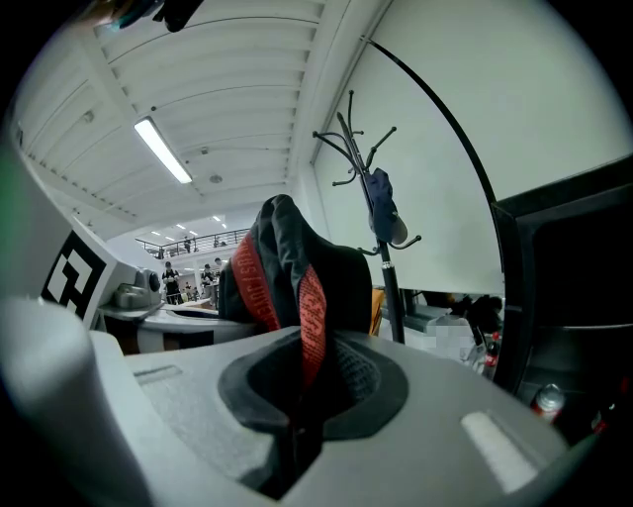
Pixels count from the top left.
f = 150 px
Between the coat rack at (392,297) and the surface at (318,204), how far is it? roughly 184.8 centimetres
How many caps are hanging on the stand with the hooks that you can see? One cap
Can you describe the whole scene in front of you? I see a large, bright indoor space with a white ceiling, seen through a wide fisheye lens. Dark fabric with red, lettered strips is in front of my grey gripper, and a dark coat rack with a cap hanging on it stands behind. There is a black-framed object on the right, and a railing and some figures can be seen in the distance on the left.
